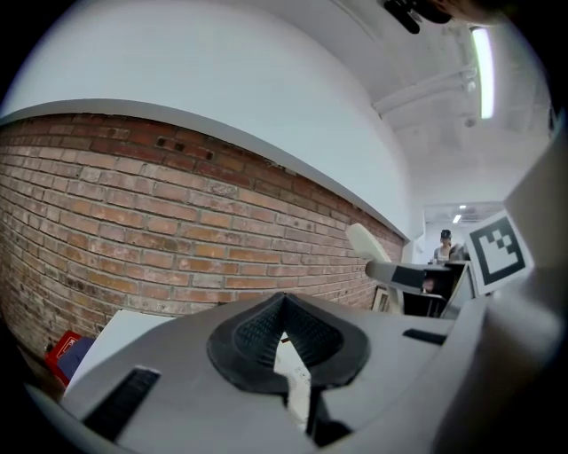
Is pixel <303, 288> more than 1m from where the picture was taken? No
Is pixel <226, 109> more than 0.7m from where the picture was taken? No
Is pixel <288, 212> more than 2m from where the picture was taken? No
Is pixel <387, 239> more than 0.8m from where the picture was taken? Yes
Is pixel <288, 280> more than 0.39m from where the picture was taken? Yes
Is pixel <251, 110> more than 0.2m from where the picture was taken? Yes
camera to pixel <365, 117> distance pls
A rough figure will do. 0.94m
